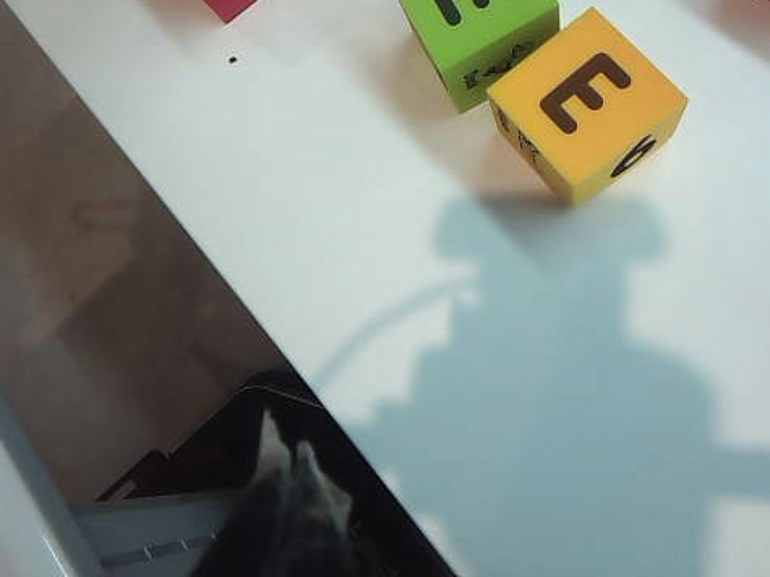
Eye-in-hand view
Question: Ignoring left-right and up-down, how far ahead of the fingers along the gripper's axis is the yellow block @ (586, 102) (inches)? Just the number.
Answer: 7.2

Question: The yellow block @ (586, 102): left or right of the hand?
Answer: right

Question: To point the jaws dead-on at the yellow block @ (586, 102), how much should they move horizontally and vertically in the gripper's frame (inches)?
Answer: right by 3.4 / down by 1.3

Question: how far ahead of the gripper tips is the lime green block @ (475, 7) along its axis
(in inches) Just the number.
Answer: 8.7

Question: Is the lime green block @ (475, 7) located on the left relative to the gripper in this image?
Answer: no

